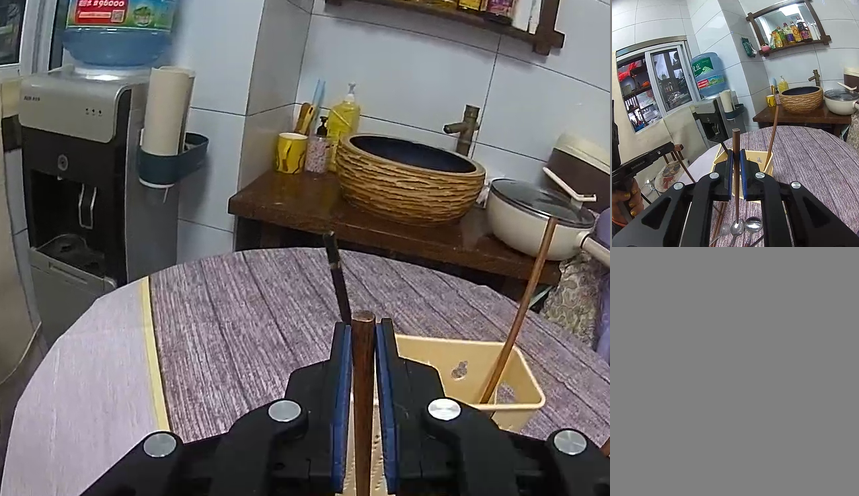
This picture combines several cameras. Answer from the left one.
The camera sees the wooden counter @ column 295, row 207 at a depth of 92.4 cm.
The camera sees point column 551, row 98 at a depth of 103.0 cm.
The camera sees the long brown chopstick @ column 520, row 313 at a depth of 27.8 cm.
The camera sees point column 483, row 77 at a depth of 106.5 cm.
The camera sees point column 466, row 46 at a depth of 104.2 cm.
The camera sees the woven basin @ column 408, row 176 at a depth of 82.8 cm.
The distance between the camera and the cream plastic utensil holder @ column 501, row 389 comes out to 28.3 cm.
